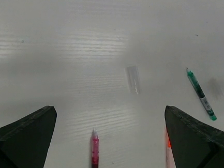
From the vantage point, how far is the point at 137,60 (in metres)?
0.295

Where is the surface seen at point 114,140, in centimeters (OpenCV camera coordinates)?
(0.5, 8.3, 29.2)

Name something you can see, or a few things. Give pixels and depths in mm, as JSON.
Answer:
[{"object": "pale pen cap", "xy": [132, 80], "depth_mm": 294}]

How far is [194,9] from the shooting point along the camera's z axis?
1.084ft

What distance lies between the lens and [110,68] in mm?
279

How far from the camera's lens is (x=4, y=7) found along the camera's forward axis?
0.725 feet

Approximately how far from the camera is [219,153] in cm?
7.0

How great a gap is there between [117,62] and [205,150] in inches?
8.31

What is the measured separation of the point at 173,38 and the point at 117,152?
0.196 m

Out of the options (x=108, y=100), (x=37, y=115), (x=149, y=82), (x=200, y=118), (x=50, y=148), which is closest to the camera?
(x=37, y=115)

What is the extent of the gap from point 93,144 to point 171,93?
5.89 inches

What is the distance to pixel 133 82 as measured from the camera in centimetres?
29.6

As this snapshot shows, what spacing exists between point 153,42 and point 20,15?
0.183m

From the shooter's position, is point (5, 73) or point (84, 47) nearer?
point (5, 73)

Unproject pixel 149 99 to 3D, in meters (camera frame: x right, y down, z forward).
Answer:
(0.057, 0.024, 0.310)

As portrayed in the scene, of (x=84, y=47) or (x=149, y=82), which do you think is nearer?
(x=84, y=47)

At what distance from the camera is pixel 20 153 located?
0.319 feet

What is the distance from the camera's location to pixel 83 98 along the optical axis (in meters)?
0.267
